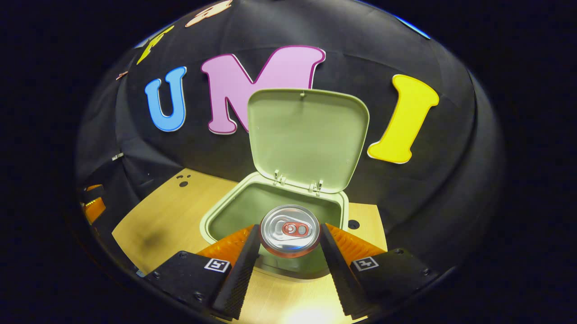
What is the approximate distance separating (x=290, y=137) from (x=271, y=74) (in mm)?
202

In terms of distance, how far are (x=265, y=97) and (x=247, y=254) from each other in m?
0.226

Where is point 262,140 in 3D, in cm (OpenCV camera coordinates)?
(-4.9, -5.5, 25.8)

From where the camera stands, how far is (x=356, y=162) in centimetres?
21.2

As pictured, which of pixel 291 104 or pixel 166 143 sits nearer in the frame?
pixel 291 104

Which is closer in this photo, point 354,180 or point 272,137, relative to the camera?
point 272,137

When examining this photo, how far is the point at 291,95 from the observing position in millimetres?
184

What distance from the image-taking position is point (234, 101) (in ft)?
1.119

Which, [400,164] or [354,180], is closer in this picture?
[400,164]

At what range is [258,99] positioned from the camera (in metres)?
0.205

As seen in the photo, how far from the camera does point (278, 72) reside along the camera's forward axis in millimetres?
270

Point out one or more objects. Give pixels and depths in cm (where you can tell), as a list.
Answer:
- light wooden table (157, 225)
- pop can (290, 229): 12.1 cm
- pale green desktop garbage bin (225, 211): 22.2 cm

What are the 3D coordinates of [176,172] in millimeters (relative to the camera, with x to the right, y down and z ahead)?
(-716, 43, 709)

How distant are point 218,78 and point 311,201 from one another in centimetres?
43.9

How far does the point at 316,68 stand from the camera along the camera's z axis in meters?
0.249

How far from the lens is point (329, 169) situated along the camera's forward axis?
242 millimetres

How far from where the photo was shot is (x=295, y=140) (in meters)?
0.234

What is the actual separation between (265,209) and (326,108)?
322 mm
